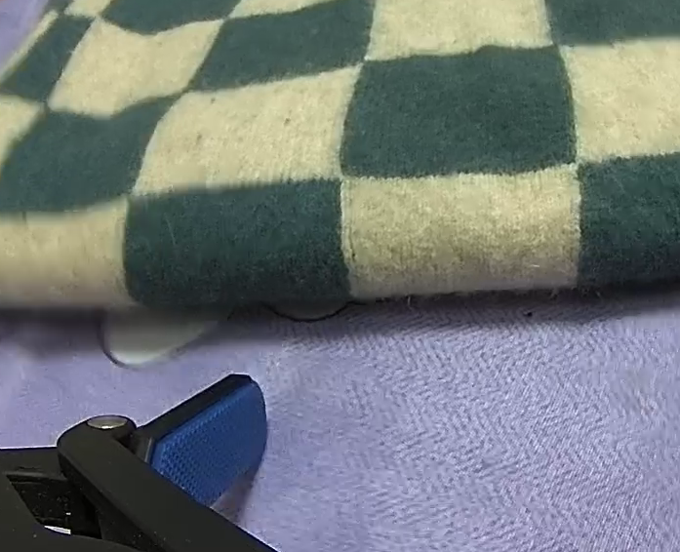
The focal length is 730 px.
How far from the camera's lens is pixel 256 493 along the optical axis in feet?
0.498

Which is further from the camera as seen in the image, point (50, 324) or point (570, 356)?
point (50, 324)

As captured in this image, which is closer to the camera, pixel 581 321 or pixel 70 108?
pixel 581 321

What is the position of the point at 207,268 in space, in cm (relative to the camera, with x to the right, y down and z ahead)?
(-3.2, -0.1, 17.2)

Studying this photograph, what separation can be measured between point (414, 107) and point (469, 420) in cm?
7.9

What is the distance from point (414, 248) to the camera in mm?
162

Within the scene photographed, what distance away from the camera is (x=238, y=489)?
153 mm

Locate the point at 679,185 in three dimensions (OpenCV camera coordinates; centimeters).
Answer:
(7.6, -2.0, 15.2)

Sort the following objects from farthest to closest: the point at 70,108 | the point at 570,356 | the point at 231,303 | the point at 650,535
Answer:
the point at 70,108
the point at 231,303
the point at 570,356
the point at 650,535

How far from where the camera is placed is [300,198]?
6.62 inches

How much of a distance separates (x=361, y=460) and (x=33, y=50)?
182 mm

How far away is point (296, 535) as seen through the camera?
5.64 inches

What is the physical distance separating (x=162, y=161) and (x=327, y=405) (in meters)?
0.075

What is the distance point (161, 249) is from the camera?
0.568 feet

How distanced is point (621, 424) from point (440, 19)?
0.425ft

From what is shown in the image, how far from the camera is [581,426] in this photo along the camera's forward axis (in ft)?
0.475

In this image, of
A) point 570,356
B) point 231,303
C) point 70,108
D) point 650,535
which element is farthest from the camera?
point 70,108

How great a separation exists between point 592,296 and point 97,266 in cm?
12.1

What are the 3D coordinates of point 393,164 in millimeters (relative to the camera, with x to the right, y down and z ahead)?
(12, -26, 169)

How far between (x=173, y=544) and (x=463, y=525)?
0.076 metres

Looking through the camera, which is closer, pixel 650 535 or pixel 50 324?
pixel 650 535

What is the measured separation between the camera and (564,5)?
0.199 m

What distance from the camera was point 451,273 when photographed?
163mm
